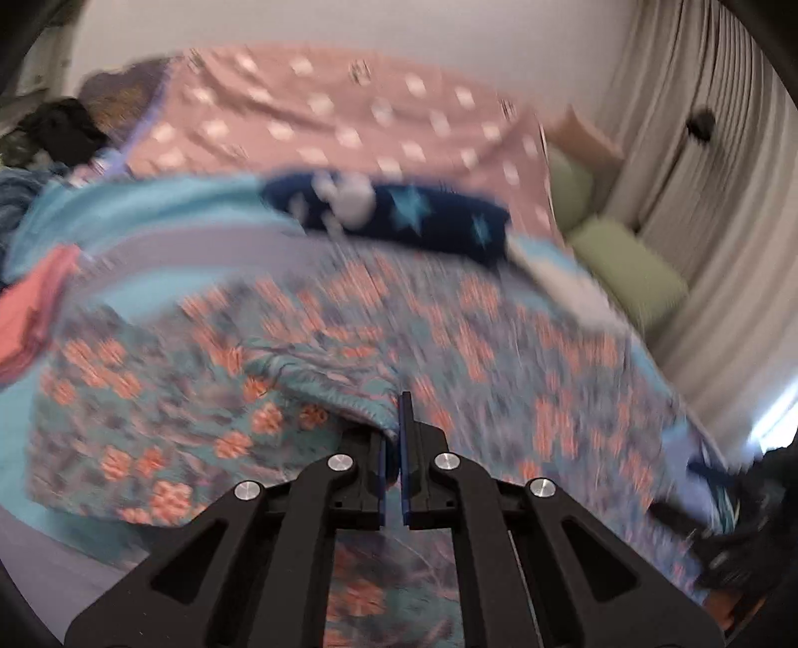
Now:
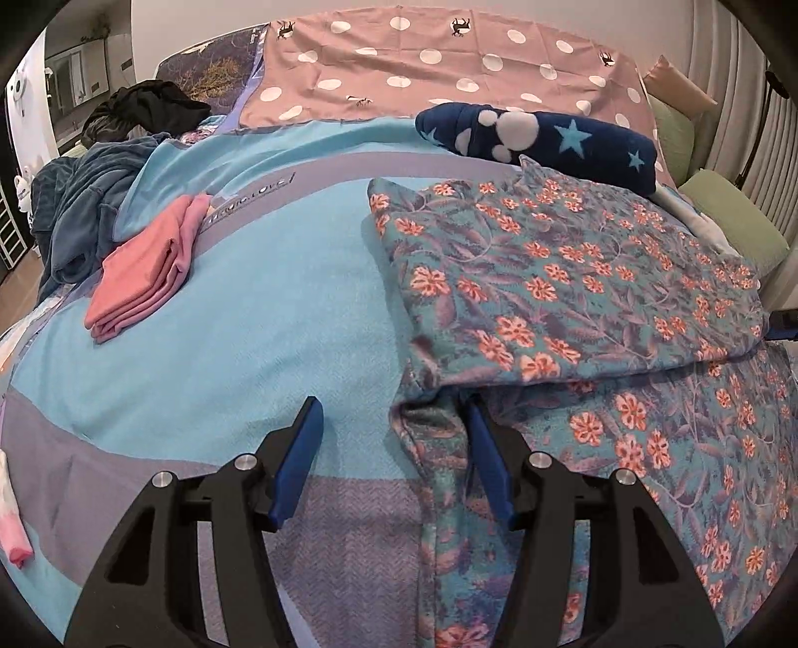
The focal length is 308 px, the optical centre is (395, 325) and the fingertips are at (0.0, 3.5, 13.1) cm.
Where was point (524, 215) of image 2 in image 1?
[290, 319]
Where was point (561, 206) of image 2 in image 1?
[353, 299]
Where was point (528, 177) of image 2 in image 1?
[328, 263]
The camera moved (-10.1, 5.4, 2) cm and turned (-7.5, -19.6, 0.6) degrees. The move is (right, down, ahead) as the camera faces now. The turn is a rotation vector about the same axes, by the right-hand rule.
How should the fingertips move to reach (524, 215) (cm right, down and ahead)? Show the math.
In image 1: (290, 319)
Lens distortion: too large to triangulate
Depth by eye ≈ 21.6 cm
Right of the camera ≈ 10.2 cm
Down from the camera ≈ -8.7 cm
Offset = (right, down, depth) - fingertips = (10.2, -8.7, 21.6) - (0.0, 3.5, 13.1) = (10.2, -12.2, 8.5) cm
Between the fingers? no
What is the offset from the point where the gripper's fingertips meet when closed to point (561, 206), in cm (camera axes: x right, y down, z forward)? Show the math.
In image 1: (353, 299)
Lens distortion: too large to triangulate
Depth by eye ≈ 23.8 cm
Right of the camera ≈ 15.3 cm
Down from the camera ≈ -10.9 cm
Offset = (right, down, depth) - fingertips = (15.3, -10.9, 23.8) - (0.0, 3.5, 13.1) = (15.3, -14.4, 10.7) cm
Between the fingers? no
